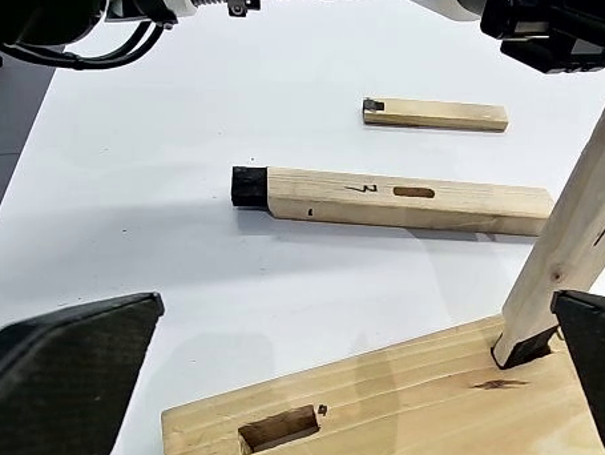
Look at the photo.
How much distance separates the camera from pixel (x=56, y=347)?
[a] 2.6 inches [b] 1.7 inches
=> a
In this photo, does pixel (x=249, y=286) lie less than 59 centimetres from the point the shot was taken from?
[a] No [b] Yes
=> b
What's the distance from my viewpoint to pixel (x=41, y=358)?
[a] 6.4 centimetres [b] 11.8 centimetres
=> a
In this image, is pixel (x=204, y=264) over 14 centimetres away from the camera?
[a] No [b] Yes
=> b
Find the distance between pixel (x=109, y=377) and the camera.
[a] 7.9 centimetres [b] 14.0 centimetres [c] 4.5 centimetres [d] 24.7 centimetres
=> a
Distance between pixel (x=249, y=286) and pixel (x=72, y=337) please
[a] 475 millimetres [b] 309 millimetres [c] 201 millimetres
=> c
